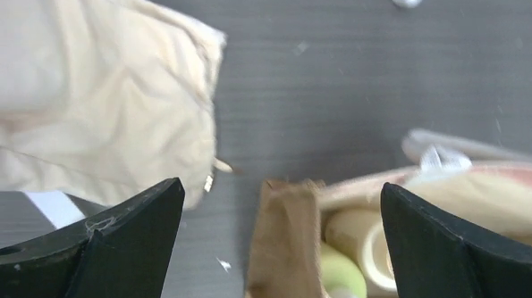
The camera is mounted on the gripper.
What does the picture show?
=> It shows a gripper's view of a dark surface with a crumpled cream-coloured item and an open tan container holding several things.
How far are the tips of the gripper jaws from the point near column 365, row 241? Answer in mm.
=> Approximately 212 mm.
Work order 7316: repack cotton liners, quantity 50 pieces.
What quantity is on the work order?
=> The work order lists a quantity of 50 pieces.
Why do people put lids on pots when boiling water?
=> A lid traps heat, so the water boils faster.
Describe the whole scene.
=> A blurry view looks down on a dark grey surface, with two black gripper fingers at the lower edges. A crumpled cream-coloured cloth or bag lies at the upper left. At the lower right, an open tan container holds rounded pale and yellow-green items.
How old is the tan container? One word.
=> Unknown
